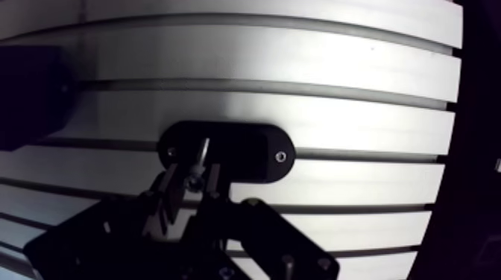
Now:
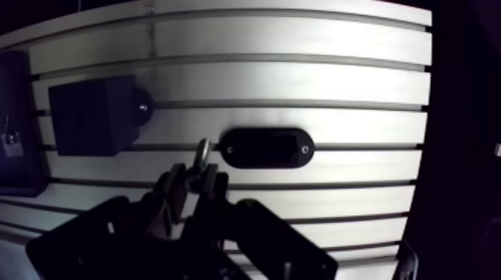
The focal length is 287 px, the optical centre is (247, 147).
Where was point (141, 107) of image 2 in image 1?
[63, 89]
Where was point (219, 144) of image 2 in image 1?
[158, 142]
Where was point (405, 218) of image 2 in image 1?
[415, 253]
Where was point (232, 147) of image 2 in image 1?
[175, 147]
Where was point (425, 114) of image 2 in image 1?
[452, 114]
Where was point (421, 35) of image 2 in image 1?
[450, 5]
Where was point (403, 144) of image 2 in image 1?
[420, 155]
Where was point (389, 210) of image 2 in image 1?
[394, 242]
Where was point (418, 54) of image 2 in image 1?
[445, 31]
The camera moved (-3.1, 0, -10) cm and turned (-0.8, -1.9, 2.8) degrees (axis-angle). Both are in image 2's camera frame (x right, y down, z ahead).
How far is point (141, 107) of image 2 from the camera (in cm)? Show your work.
Match in image 1: (63, 89)
Lens distortion: too large to triangulate
Depth by eye: about 30.2 cm
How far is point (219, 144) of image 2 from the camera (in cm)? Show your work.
Match in image 1: (158, 142)
Lens distortion: small
Corrected for the turn = (158, 142) rotated by (0.8, 1.9, -2.8) degrees = (168, 142)
Disparity in x = 168 - 219 = -51 px
Pixels from centre = 168 - 247 = -79 px
Depth = (focal length * move right - pixels from centre * move ahead) / disparity = (287 * (-3.1) - (-79) * (-10)) / (-51) = (-889.7 - 790) / (-51) = -1679.7 / (-51) = 32.9 cm
